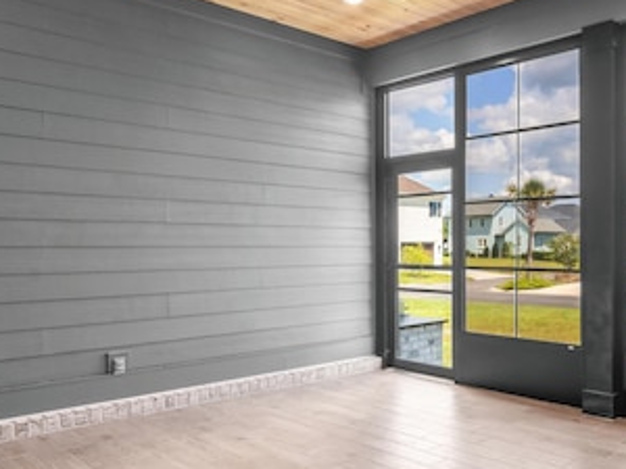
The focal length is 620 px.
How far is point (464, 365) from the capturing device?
5198 mm

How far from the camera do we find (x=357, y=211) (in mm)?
6049

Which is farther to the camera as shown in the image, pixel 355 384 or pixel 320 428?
pixel 355 384

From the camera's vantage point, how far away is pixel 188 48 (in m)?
5.15

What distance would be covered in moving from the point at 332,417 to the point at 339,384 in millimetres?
1018

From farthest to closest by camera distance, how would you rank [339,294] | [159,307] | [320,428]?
[339,294] → [159,307] → [320,428]

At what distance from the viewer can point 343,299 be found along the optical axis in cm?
590

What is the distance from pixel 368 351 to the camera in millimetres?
6055

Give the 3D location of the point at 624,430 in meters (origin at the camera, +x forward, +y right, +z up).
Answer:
(3.66, 2.02, -1.28)

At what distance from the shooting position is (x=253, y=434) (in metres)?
4.13

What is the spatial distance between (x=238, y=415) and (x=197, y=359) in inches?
26.6

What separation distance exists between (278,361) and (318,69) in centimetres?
265

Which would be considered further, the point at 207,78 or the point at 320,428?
the point at 207,78

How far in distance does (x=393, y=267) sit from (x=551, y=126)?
2.18m

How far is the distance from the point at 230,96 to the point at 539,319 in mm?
3074

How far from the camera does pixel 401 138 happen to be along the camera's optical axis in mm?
5989

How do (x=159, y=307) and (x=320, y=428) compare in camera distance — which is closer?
(x=320, y=428)

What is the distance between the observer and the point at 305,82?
18.9 feet

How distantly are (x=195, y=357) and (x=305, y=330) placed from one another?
1.01 m

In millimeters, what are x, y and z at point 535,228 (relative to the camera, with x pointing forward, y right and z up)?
(4679, 1769, 53)

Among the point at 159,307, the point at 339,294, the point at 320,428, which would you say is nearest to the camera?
the point at 320,428

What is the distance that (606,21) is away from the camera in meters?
4.03

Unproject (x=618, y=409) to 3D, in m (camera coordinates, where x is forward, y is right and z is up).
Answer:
(3.93, 2.12, -1.23)
